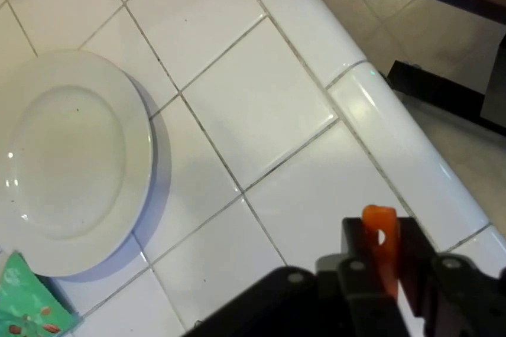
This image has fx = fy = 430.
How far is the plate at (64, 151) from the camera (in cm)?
39.9
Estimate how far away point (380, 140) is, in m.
0.333
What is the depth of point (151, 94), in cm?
40.2
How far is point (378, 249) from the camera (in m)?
0.157
